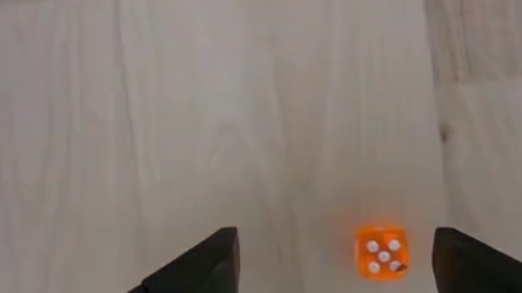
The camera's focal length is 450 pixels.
Right or left: which way to slide the gripper toward the small orange die at pixel (380, 242)?
Answer: Right.
how much further does the gripper need to advance to be level with the small orange die at pixel (380, 242)
Answer: 0.025 meters.
